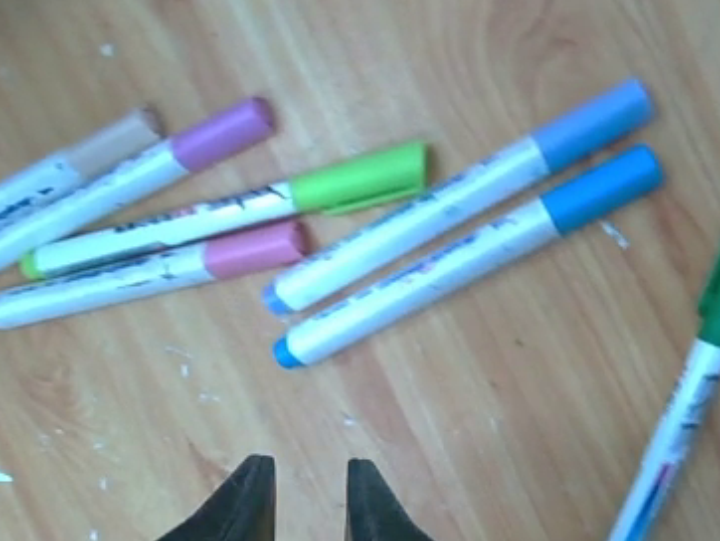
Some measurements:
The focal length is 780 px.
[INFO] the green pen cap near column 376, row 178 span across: 0.6 in
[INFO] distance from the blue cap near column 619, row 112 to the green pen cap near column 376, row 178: 2.7 in
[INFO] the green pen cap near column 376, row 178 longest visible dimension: 1.6 in
